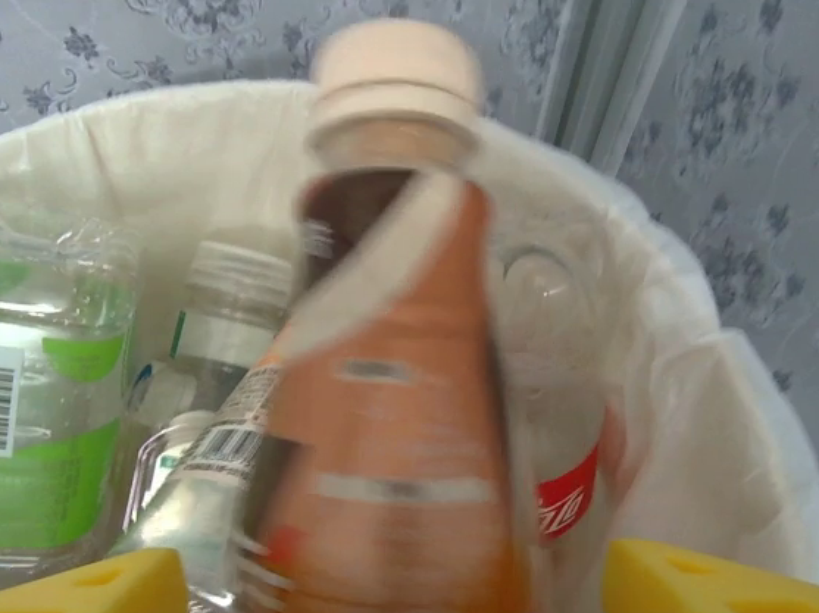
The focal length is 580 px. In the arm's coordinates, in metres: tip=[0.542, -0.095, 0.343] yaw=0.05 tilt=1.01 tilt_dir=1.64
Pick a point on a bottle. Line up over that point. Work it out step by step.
Bottle: at (24, 293)
Where the gripper would land: (393, 572)
Gap right in the picture ≈ -0.100 m
Gap up in the picture ≈ 0.077 m
Picture right, in the arm's axes = (cos(yaw), sin(yaw)) = (cos(0.05), sin(0.05)) = (0.999, 0.050)
Picture up, in the arm's axes = (-sin(yaw), cos(yaw)) = (-0.050, 0.999)
Move = gap right * picture right + gap up * picture up = -0.100 * (0.999, 0.050) + 0.077 * (-0.050, 0.999) = (-0.104, 0.072) m
Goal = tip + move = (0.542, -0.095) + (-0.104, 0.072) = (0.438, -0.023) m
Length of the move = sqrt((-0.104)^2 + 0.072^2) = 0.126 m
Lined up to begin with (within 0.02 m)? 0.126 >= 0.02, so no
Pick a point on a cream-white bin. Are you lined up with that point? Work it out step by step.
Cream-white bin: at (194, 162)
Where the gripper would land: (393, 572)
Gap right in the picture ≈ -0.068 m
Gap up in the picture ≈ 0.144 m
Picture right, in the arm's axes = (cos(yaw), sin(yaw)) = (cos(0.05), sin(0.05)) = (0.999, 0.050)
Picture up, in the arm's axes = (-sin(yaw), cos(yaw)) = (-0.050, 0.999)
Move = gap right * picture right + gap up * picture up = -0.068 * (0.999, 0.050) + 0.144 * (-0.050, 0.999) = (-0.075, 0.140) m
Goal = tip + move = (0.542, -0.095) + (-0.075, 0.140) = (0.467, 0.045) m
Length of the move = sqrt((-0.075)^2 + 0.140^2) = 0.159 m
Lined up (within 0.02 m)? 0.159 >= 0.02, so no
